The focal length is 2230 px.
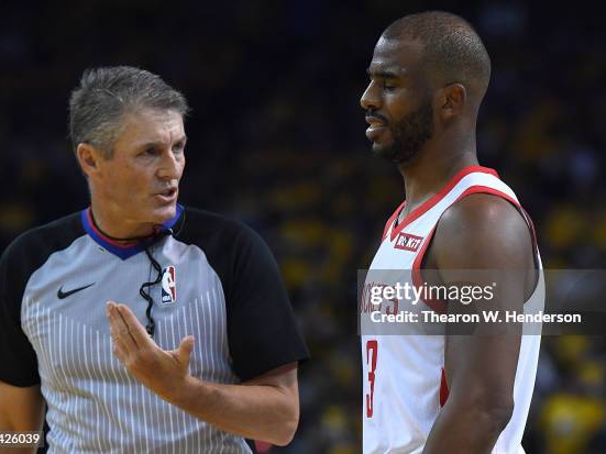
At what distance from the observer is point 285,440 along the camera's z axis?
21.4 ft

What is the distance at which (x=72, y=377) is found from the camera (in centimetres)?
642

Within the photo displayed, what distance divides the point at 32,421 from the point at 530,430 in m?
9.46

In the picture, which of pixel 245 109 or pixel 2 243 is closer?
pixel 2 243

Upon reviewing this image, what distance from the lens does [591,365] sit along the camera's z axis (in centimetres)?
1649

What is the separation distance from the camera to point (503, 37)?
25.8m

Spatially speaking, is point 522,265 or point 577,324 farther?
point 577,324

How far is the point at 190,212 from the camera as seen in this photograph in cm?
682

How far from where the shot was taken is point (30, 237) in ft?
22.4

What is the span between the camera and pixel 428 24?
19.6 feet

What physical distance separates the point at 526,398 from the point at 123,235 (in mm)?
1526

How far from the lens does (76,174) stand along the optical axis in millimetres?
23275

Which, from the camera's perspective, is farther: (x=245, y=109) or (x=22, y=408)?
(x=245, y=109)

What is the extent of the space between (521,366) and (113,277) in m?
1.48

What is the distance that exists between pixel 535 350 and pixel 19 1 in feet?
79.1

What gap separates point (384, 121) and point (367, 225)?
50.6 feet

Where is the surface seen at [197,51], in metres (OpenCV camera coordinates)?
(-1.34, -2.23, 28.18)

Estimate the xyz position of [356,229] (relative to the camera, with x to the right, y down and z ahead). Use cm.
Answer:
(52, 2, 2141)

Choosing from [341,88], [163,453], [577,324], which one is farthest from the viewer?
[341,88]

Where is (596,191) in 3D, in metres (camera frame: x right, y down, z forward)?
(2.72, -0.33, 20.66)

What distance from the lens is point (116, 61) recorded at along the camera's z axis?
27869mm

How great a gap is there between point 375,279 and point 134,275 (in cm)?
83

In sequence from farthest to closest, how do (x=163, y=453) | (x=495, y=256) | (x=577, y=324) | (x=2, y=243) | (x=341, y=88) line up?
(x=341, y=88)
(x=2, y=243)
(x=577, y=324)
(x=163, y=453)
(x=495, y=256)
